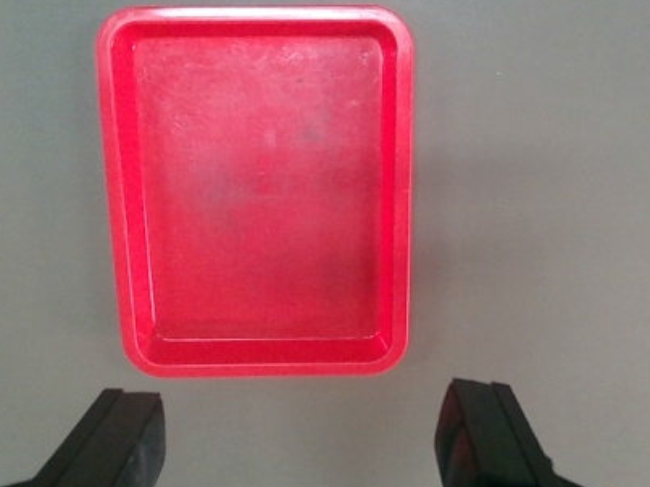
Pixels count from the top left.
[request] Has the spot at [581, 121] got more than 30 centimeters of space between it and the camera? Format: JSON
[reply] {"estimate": true}
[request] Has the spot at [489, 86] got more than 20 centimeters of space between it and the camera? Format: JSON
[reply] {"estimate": true}
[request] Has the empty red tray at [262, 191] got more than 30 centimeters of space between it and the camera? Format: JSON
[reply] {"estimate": true}
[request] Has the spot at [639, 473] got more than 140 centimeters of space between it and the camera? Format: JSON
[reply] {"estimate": false}
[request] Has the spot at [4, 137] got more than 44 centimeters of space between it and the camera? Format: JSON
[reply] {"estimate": true}
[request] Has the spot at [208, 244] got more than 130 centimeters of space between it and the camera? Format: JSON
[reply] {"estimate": false}
